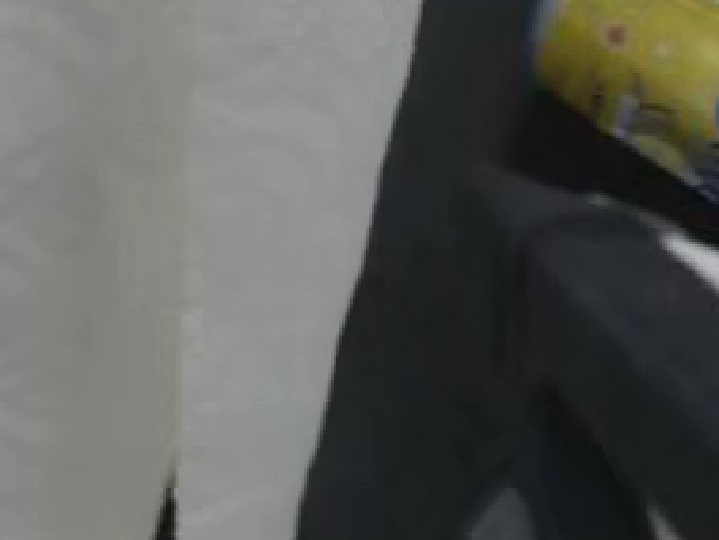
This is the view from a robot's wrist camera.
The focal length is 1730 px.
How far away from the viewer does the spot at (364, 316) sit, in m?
0.428m
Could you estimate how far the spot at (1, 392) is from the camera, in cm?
22.8cm
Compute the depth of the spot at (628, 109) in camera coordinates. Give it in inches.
19.0in
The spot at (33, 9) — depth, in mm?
197mm
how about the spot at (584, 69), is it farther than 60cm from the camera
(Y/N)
N
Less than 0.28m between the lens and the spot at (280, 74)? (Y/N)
Y
